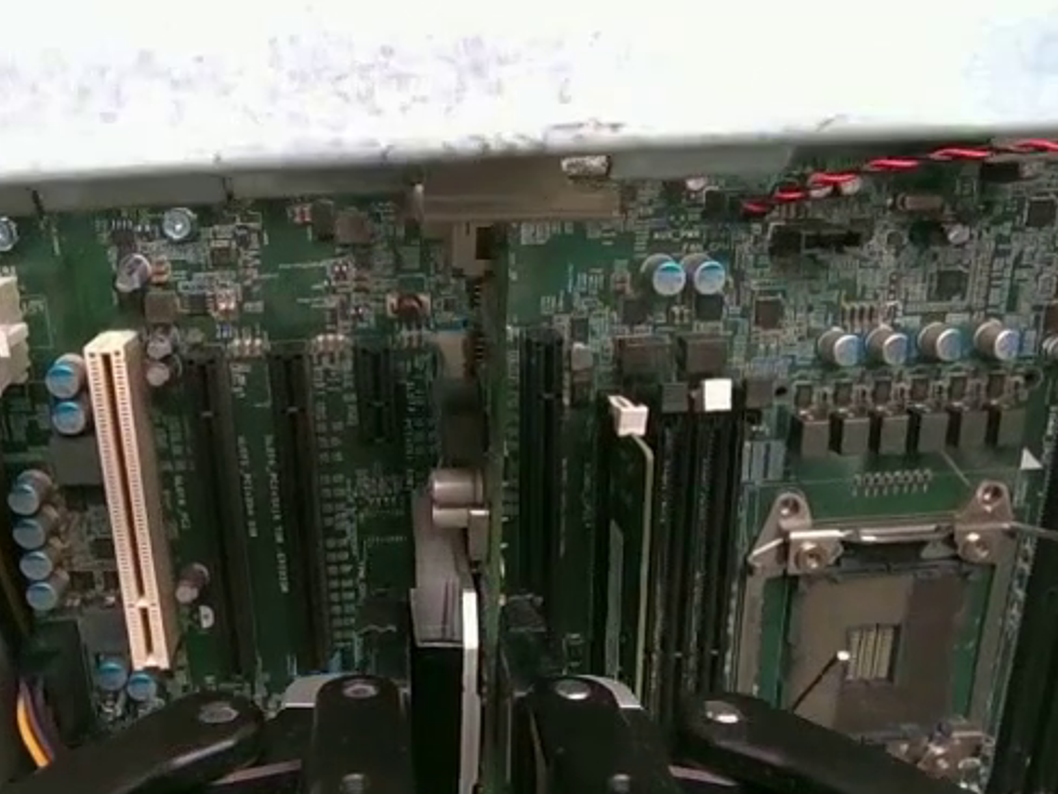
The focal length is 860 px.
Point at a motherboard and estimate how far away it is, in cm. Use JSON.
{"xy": [280, 433], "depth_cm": 21.0}
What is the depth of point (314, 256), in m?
0.203
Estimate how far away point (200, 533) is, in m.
0.221
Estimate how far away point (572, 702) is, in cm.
10.3
